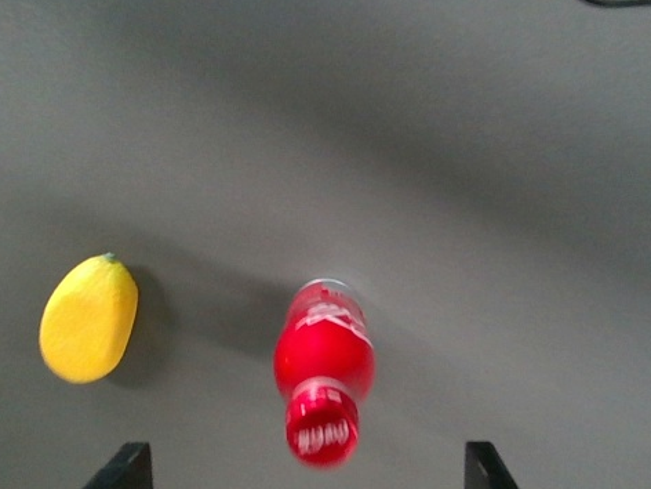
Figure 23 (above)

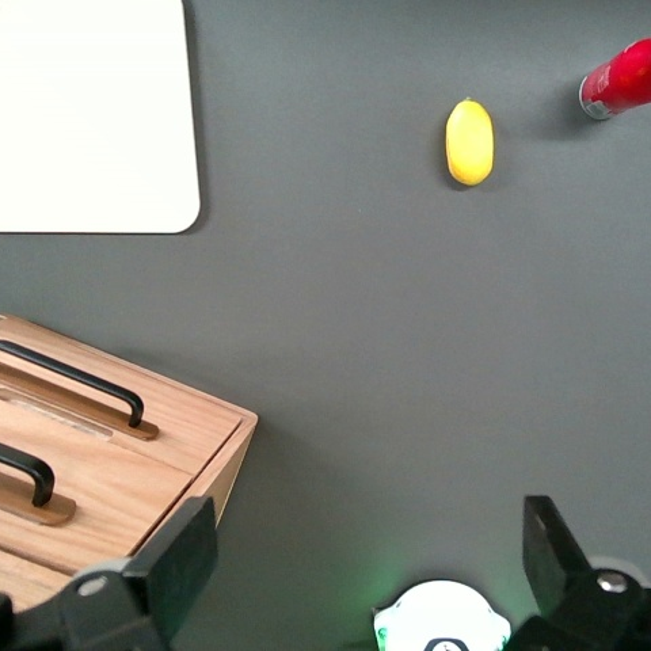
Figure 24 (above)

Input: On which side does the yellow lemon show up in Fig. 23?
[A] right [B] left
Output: B
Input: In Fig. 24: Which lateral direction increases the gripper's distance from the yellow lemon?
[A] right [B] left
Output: B
